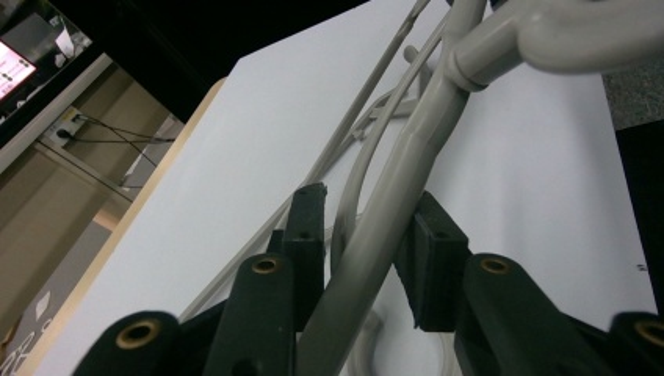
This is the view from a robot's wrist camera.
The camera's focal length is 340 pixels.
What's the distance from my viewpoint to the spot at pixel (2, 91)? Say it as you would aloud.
one thousand five hundred sixty-three millimetres

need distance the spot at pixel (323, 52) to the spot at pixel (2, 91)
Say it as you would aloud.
one thousand eight hundred eighty-seven millimetres

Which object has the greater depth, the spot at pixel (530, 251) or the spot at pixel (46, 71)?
the spot at pixel (46, 71)

